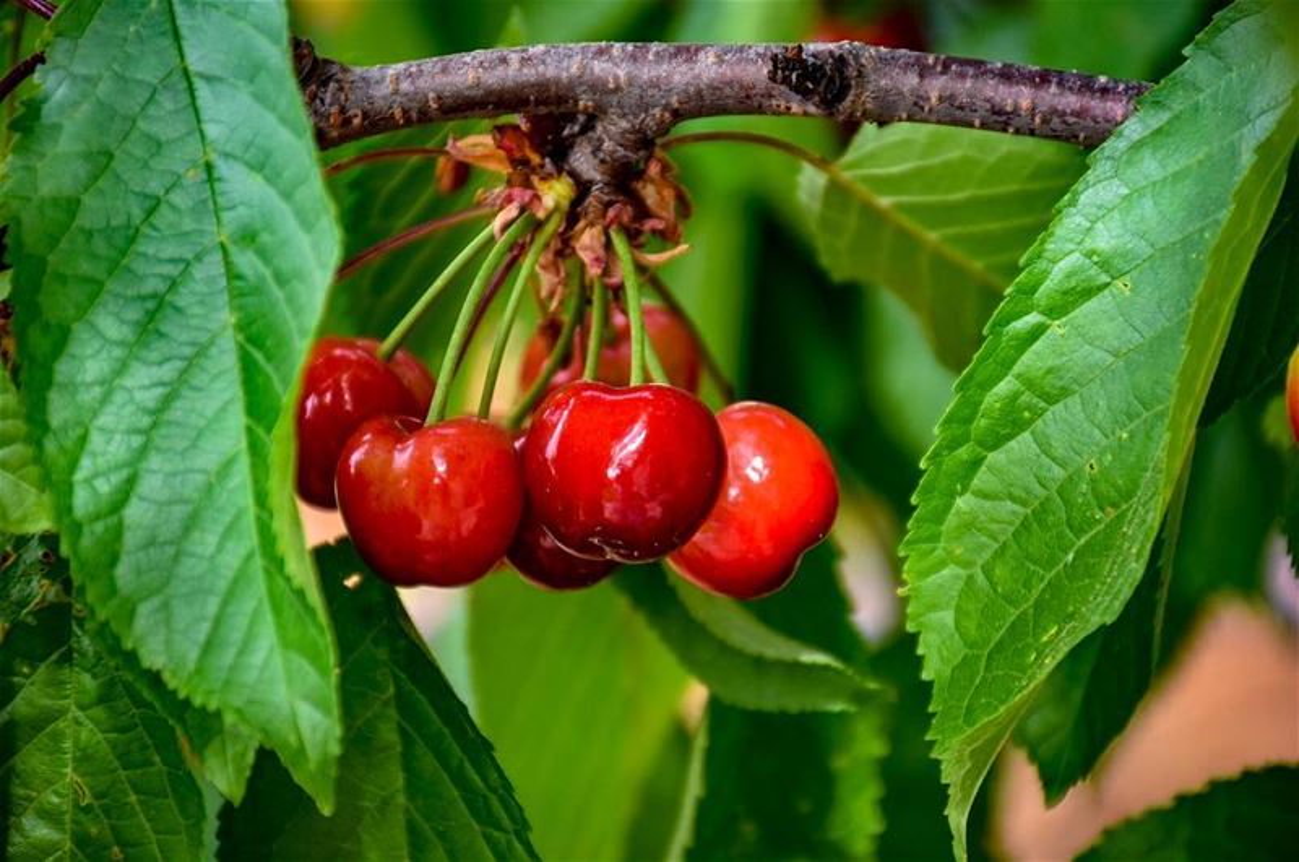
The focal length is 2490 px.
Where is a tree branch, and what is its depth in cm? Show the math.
Pixel: (703, 86)
Opposite edges: (307, 93), (1139, 93)
Size in pixels = 1139 − 307 = 832 px
Real size ≈ 10.0 cm
Depth = focal length × real size ÷ size in pixels = 2490 × 10.0 ÷ 832 = 29.9 cm
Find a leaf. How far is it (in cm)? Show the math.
Pixel: (937, 218)
Opposite edges: (817, 234), (1080, 172)
Size in pixels = √((1080 − 817)² + (234 − 172)²) = 270 px
Real size ≈ 4.0 cm
Depth = focal length × real size ÷ size in pixels = 2490 × 4.0 ÷ 270 = 36.9 cm
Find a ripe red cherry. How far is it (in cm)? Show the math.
Pixel: (622, 468)
Opposite edges: (523, 469), (725, 466)
Size in pixels = √((725 − 523)² + (469 − 466)²) = 202 px
Real size ≈ 2.3 cm
Depth = focal length × real size ÷ size in pixels = 2490 × 2.3 ÷ 202 = 28.4 cm
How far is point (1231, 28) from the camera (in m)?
0.275
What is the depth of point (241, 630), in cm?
25.0
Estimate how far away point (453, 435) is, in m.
0.293
